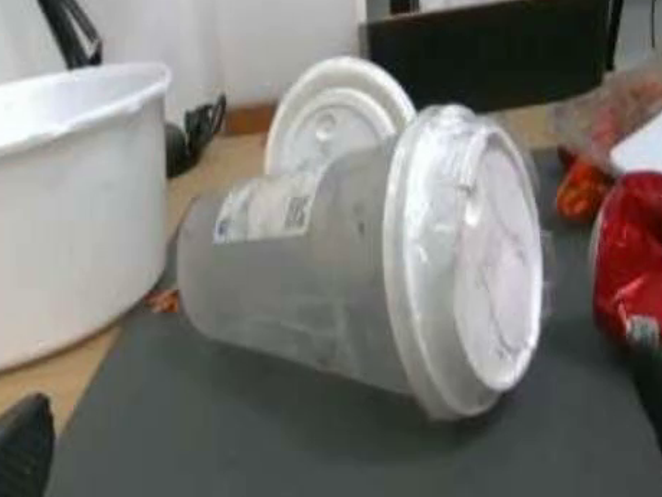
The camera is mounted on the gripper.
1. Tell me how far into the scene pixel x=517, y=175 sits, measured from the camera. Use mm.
272 millimeters
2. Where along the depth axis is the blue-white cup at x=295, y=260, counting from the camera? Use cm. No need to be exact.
27 centimeters
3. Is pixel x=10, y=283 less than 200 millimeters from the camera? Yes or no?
no
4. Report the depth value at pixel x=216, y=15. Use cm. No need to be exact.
74 centimeters
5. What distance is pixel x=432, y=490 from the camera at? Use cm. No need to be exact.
23 centimeters
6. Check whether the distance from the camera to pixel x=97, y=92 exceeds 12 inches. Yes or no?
yes
